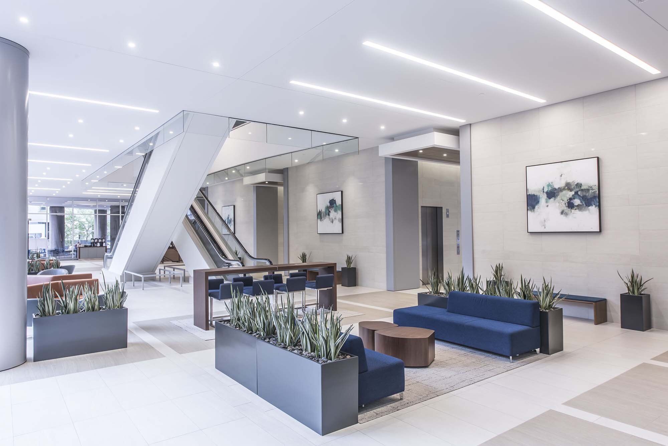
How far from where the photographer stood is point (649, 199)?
20.6 ft

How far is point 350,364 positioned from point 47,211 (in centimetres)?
2653

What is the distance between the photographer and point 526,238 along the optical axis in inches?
306

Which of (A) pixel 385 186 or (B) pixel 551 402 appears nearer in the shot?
(B) pixel 551 402

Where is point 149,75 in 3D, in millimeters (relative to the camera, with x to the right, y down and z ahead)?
(-2460, -1960, 5559)

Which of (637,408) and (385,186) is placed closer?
(637,408)

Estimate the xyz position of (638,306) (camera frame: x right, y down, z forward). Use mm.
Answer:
(4504, 1242, 6188)

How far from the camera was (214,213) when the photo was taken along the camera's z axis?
538 inches

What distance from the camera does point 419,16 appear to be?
4172mm

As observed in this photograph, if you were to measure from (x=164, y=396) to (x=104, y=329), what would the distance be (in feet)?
6.77

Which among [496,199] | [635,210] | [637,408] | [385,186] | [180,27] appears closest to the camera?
[637,408]

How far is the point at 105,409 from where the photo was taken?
3545 millimetres

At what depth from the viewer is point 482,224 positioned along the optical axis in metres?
8.44

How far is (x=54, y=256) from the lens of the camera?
23703mm

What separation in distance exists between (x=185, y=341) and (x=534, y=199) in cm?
633

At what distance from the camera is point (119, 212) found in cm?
2588

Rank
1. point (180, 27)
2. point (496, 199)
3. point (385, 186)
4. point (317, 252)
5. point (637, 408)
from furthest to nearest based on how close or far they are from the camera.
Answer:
point (317, 252), point (385, 186), point (496, 199), point (180, 27), point (637, 408)

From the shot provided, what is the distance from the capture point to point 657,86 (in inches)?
245

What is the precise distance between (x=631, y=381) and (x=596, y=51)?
12.6 feet

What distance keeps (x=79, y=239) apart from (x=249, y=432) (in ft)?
86.4

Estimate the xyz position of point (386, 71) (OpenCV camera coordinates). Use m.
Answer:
(0.71, -2.04, 5.64)

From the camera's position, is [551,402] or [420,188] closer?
[551,402]

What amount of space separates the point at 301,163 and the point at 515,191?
15.9ft
